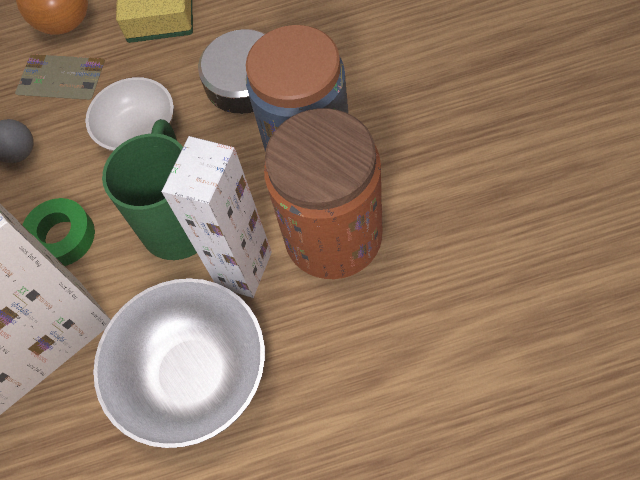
Compute the depth of the bowl at column 127, row 111 in camera coordinates. Answer in m. Number only.
0.716
Work out how far the jar at column 326, row 191 is from the camera's viewpoint. Answer in m. Number only.
0.499
Give the depth of the surface at column 128, row 409 relative to the camera. Answer in m. Number only.
0.566
Let me know the depth of the surface at column 69, row 231. Answer in m. Number only.
0.643
The surface at column 39, row 16 is it farther from camera than the surface at column 359, row 190?
yes
